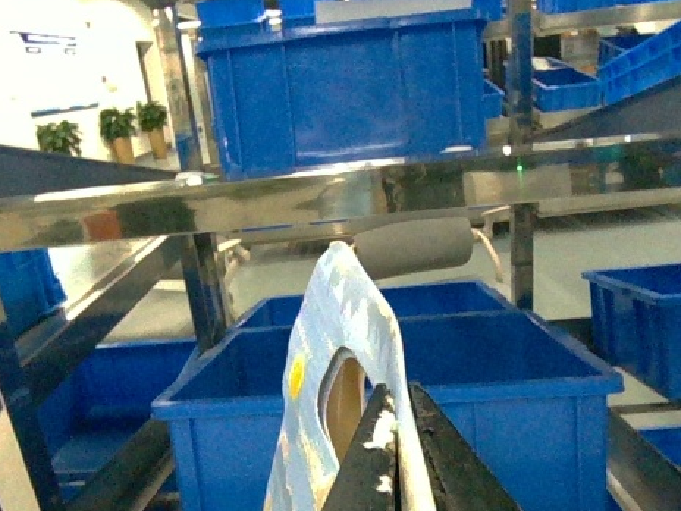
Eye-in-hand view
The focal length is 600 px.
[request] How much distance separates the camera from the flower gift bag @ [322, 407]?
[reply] 14.1 centimeters
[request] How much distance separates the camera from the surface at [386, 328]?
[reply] 11.4 centimeters
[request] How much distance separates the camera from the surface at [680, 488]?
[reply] 60.5 centimeters
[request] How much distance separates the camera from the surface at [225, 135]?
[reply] 74.1 centimeters
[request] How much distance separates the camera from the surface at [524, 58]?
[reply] 106.1 centimeters
